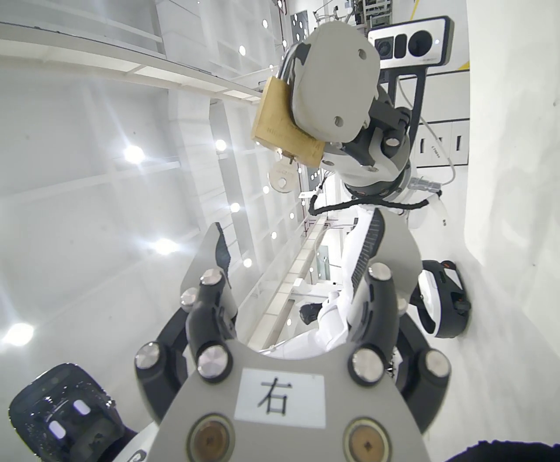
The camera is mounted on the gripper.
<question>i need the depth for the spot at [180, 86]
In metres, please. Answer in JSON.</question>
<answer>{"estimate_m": 3.36}</answer>
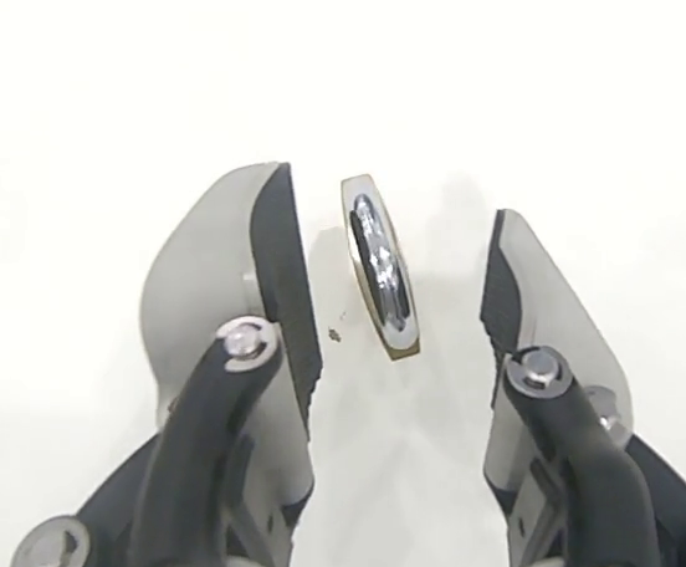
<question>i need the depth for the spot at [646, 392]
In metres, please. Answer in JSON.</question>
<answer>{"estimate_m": 0.17}</answer>
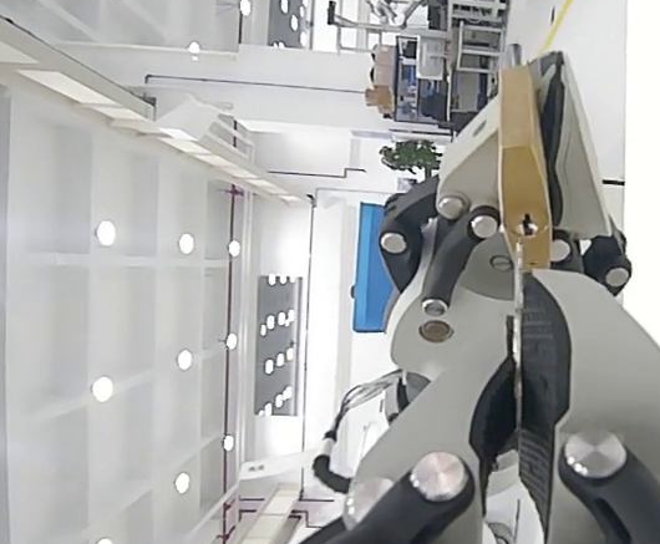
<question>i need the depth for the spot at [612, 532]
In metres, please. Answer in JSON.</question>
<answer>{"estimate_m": 0.07}</answer>
